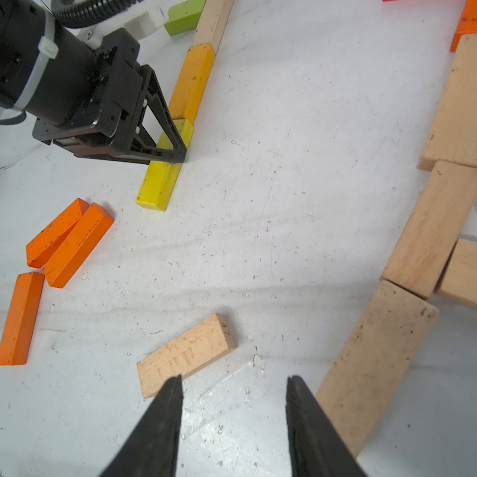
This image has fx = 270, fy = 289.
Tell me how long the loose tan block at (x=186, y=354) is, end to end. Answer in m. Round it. Roughly 0.08 meters.
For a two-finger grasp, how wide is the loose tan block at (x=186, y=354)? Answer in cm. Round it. Roughly 3 centimeters.
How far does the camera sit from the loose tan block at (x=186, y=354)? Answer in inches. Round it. Roughly 7 inches.
